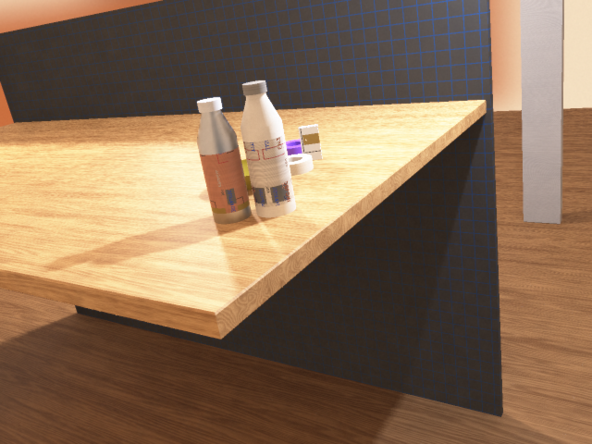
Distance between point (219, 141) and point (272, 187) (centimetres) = 8.9
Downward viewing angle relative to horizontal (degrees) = 21
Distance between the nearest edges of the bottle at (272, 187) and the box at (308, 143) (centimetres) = 21.0
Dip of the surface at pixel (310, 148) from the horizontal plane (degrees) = 90
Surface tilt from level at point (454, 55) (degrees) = 90
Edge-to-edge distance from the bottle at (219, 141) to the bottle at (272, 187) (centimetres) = 0.7
